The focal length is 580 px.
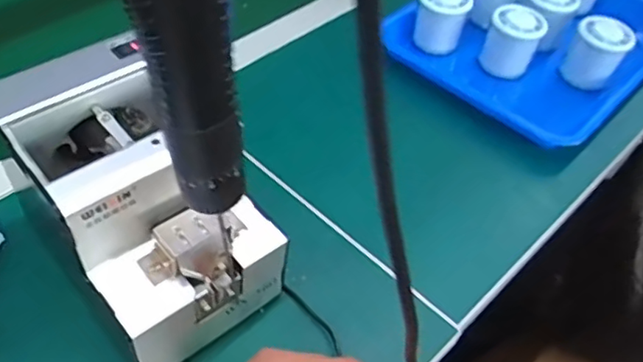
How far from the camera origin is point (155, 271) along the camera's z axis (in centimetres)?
36.2

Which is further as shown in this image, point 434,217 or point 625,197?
point 625,197

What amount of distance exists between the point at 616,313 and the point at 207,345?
574 millimetres

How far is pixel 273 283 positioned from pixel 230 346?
5.6 cm

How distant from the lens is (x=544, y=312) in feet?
2.640

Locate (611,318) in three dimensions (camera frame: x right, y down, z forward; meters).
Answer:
(0.371, 0.178, 0.758)

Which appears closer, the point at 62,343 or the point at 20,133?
the point at 20,133

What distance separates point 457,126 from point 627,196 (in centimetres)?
26.1

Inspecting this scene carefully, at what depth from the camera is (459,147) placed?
58.7 cm

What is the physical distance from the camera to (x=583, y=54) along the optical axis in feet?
2.113

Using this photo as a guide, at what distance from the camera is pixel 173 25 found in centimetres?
20.3

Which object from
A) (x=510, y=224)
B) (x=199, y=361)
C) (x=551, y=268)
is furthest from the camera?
(x=551, y=268)

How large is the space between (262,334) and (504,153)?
0.317 m

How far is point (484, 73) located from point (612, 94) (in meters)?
0.153

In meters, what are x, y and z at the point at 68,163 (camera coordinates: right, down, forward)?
(-0.186, -0.013, 0.413)

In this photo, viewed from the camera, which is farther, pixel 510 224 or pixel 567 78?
pixel 567 78

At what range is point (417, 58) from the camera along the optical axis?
66.0 cm

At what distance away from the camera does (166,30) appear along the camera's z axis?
0.205 meters

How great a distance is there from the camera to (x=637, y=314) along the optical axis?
72.9 cm

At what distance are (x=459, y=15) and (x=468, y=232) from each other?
23.7cm

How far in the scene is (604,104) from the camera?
2.201 ft

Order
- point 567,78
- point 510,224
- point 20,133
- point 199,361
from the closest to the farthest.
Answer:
1. point 20,133
2. point 199,361
3. point 510,224
4. point 567,78

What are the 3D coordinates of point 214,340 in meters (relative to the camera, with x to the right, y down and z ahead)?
(-0.079, 0.117, 0.413)
